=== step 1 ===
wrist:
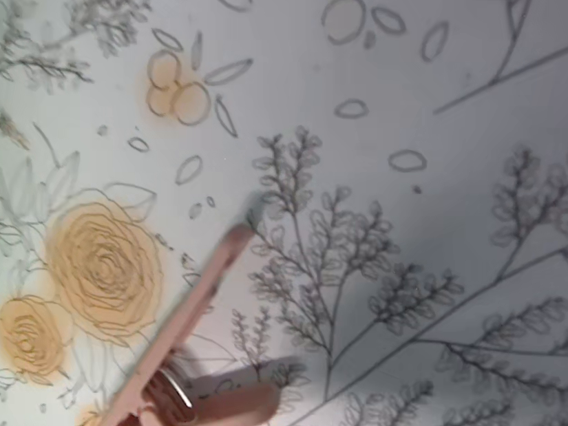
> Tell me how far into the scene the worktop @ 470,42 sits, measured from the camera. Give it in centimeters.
9.7
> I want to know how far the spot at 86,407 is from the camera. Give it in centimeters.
13.9
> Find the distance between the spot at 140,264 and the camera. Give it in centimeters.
12.3
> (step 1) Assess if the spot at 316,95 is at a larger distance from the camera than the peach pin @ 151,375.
no
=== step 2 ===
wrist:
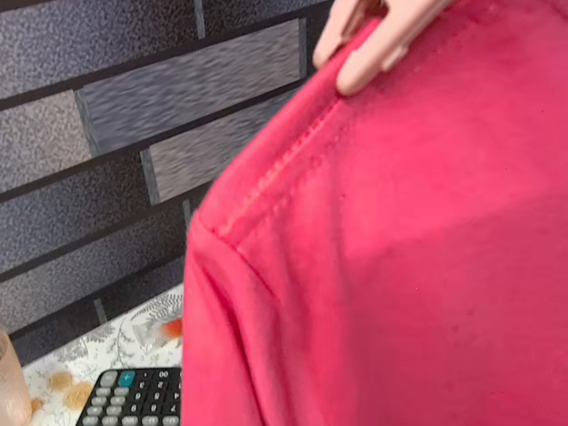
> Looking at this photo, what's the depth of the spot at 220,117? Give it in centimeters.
68.9
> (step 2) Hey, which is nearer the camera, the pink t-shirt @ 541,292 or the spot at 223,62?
pink t-shirt @ 541,292
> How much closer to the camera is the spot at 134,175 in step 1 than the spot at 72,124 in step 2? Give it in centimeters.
42.2
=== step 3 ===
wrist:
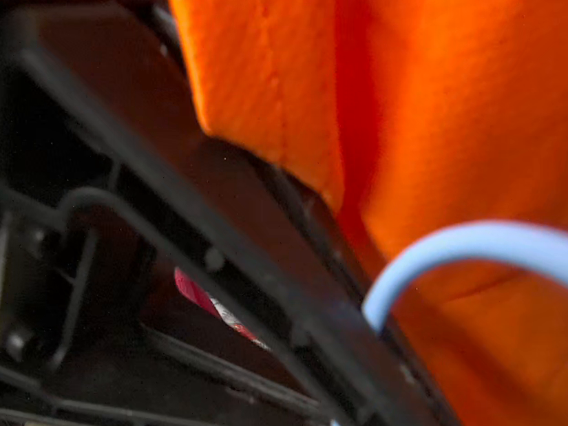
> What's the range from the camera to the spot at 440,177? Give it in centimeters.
7.8
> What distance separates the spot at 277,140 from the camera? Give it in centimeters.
6.7
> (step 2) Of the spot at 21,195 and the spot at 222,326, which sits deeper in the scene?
spot at 21,195
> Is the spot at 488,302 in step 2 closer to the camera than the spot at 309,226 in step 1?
no
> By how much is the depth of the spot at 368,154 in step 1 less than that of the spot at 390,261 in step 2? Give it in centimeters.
6.4
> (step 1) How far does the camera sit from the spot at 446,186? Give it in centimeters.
10.2
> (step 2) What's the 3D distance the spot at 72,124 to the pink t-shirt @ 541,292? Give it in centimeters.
50.8
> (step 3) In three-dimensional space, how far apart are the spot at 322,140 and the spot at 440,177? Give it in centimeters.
2.1
